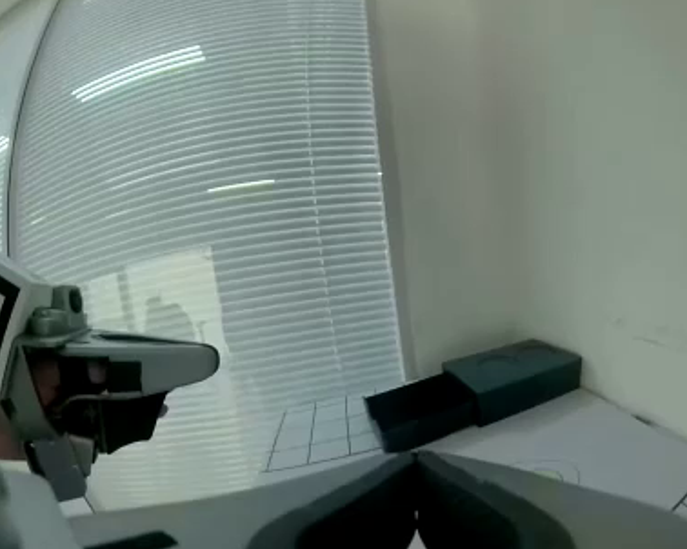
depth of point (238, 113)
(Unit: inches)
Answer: 24.4 inches.
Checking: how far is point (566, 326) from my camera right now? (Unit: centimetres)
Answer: 40.2 centimetres.
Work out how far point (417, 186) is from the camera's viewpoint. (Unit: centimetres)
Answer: 58.5 centimetres.
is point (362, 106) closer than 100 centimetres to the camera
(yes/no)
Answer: Yes.
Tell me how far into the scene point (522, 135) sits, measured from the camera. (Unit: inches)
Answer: 19.1 inches.
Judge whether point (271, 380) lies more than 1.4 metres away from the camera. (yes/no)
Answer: No.
